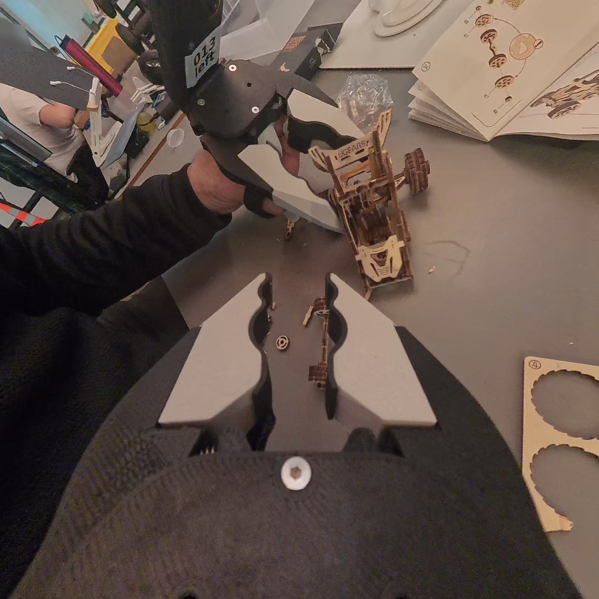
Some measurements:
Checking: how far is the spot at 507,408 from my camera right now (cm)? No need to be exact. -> 14 cm
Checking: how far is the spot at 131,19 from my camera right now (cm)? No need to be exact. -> 89 cm
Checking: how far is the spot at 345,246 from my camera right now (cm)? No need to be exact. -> 24 cm
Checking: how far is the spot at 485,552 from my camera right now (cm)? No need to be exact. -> 4 cm
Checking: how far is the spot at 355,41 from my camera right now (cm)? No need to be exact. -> 34 cm
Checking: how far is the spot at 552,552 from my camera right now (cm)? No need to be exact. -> 4 cm
